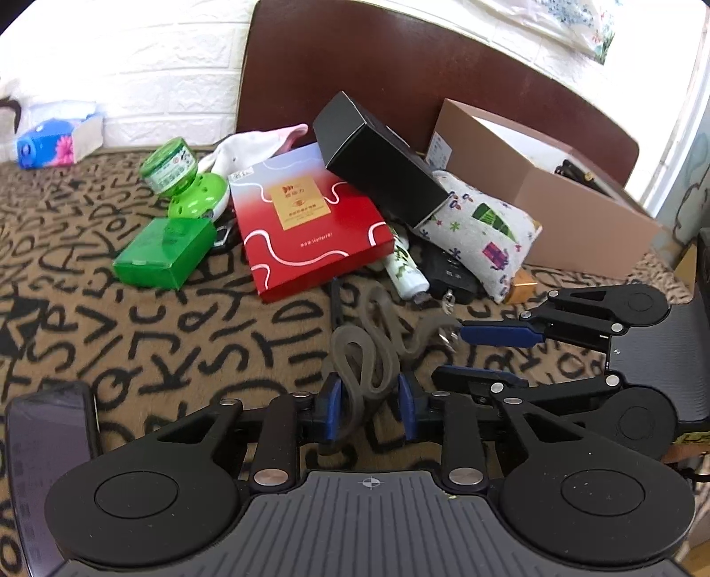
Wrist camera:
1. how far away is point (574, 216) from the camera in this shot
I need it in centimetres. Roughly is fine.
31 cm.
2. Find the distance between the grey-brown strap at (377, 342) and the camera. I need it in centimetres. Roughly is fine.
16 cm.
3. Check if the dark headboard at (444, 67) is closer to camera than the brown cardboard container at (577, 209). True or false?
False.
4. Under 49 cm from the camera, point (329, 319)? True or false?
True.
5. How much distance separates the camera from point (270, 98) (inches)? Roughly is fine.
16 in.
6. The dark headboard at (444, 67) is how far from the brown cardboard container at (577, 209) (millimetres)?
308 mm.
